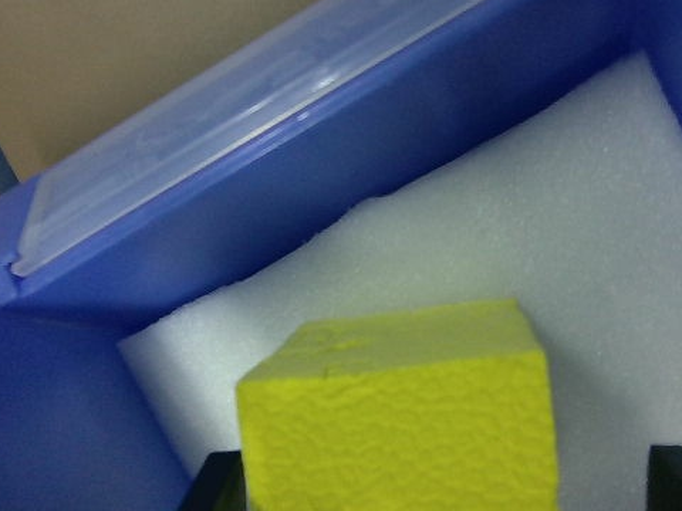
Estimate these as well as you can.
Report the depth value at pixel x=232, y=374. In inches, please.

7.7 in.

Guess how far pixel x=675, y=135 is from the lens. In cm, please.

16.8 cm.

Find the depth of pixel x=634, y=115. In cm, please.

16.9 cm.

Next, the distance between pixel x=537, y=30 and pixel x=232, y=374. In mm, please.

125 mm.

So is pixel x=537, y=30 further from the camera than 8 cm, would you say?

Yes.

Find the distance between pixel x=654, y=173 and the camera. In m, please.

0.169 m.

